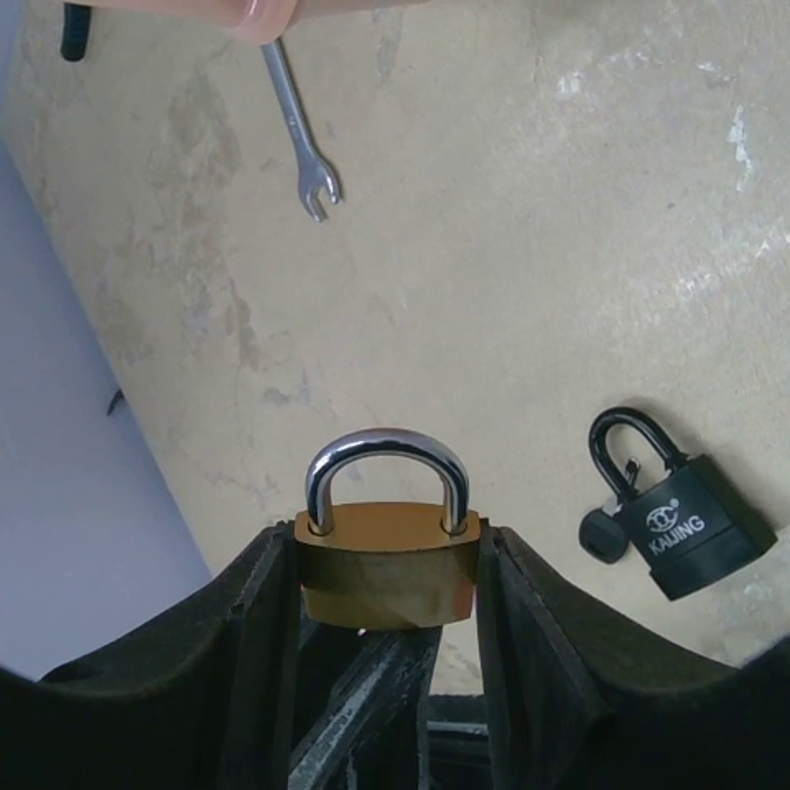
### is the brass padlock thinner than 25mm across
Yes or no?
no

